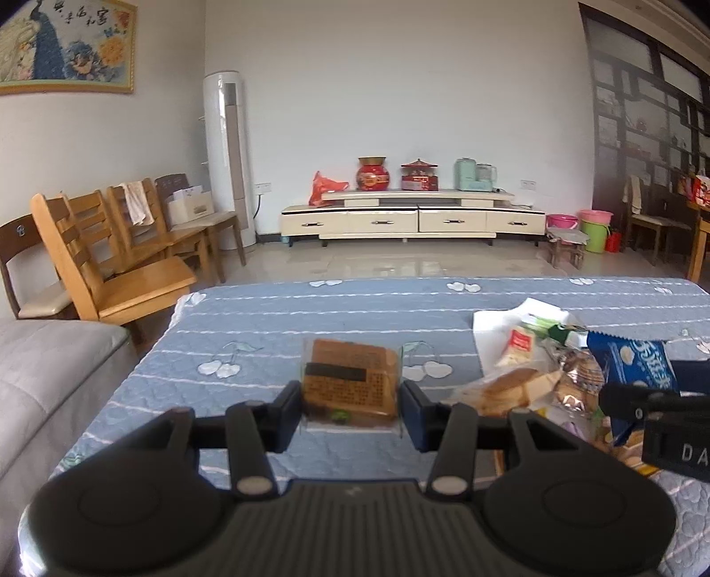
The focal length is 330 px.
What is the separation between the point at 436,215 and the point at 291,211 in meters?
1.238

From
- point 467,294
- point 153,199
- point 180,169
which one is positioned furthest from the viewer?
point 180,169

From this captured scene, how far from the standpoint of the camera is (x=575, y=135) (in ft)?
7.720

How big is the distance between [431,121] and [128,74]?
8.226 feet

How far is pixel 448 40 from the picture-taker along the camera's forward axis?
215.9 cm

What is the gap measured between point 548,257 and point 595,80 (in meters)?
2.054

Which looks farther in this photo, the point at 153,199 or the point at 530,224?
the point at 530,224

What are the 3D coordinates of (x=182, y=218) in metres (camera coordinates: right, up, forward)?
(-1.217, 0.662, 2.131)

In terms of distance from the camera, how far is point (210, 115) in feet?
7.886

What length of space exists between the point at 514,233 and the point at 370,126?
1572mm

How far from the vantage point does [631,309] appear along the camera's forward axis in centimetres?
50.7

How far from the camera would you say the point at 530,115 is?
2363mm

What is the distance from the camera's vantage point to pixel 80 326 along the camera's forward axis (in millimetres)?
736

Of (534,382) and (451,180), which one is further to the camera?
(451,180)

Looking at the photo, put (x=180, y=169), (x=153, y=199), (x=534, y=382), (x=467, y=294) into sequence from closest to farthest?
(x=534, y=382) → (x=467, y=294) → (x=153, y=199) → (x=180, y=169)

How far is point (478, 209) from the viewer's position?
2623 mm

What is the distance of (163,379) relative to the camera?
1.390ft

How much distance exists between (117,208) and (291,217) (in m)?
1.508

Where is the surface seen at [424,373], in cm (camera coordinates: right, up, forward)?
(8.9, -7.7, 40.7)

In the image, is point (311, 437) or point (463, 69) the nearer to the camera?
point (311, 437)

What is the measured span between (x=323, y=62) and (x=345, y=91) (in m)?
0.354

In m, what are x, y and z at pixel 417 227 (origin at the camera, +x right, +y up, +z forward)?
(0.546, 0.698, 2.743)

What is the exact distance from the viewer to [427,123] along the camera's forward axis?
2.554 metres
